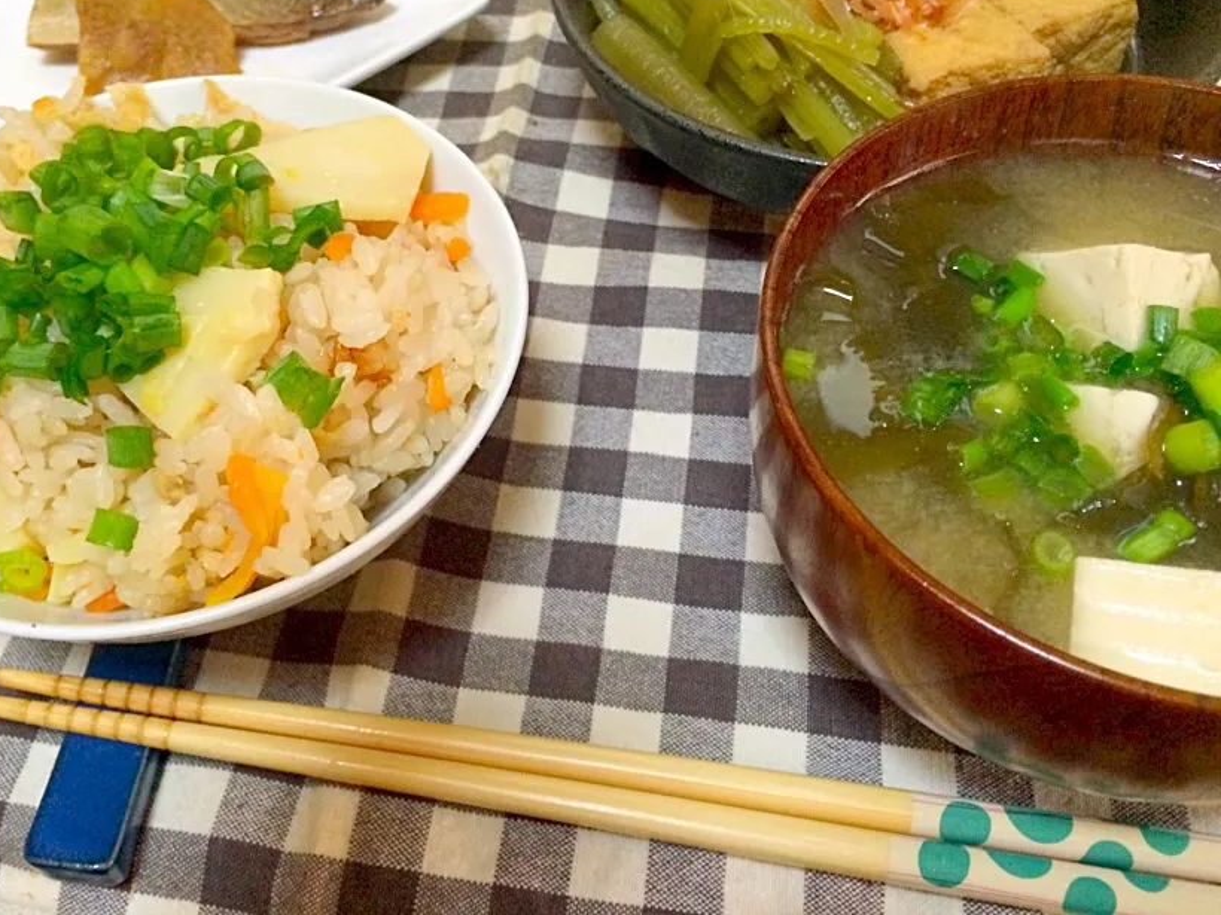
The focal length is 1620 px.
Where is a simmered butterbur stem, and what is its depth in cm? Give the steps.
Position in the image: (660, 73)
Endpoints: (599, 26), (746, 136)
Apparent size = sqrt((746 - 599)^2 + (136 - 26)^2) = 184 px
Real size ≈ 4.0 cm
Depth = focal length * real size / apparent size = 1620 * 4.0 / 184 = 35.2 cm
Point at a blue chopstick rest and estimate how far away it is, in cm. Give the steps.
Position in the image: (103, 783)
Endpoints: (67, 878), (157, 643)
Apparent size = sqrt((157 - 67)^2 + (878 - 643)^2) = 252 px
Real size ≈ 4.3 cm
Depth = focal length * real size / apparent size = 1620 * 4.3 / 252 = 27.6 cm
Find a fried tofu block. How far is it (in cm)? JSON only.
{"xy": [1065, 5], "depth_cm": 35.6}
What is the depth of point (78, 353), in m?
0.289
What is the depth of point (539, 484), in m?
0.321
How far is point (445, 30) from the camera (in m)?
0.400
